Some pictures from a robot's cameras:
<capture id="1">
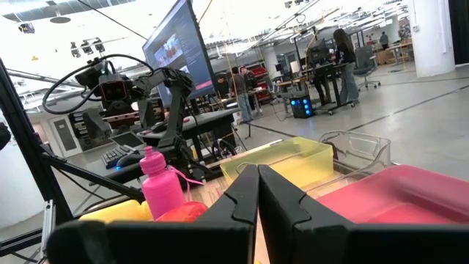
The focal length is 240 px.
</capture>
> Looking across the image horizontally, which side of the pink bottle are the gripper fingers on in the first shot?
right
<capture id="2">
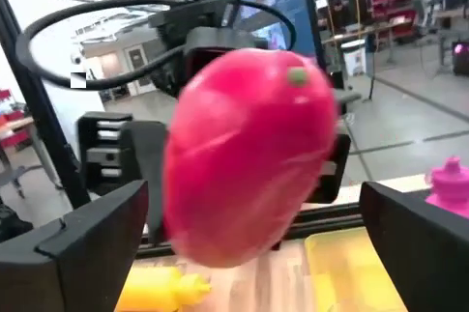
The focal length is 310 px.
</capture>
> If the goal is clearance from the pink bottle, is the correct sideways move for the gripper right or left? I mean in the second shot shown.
left
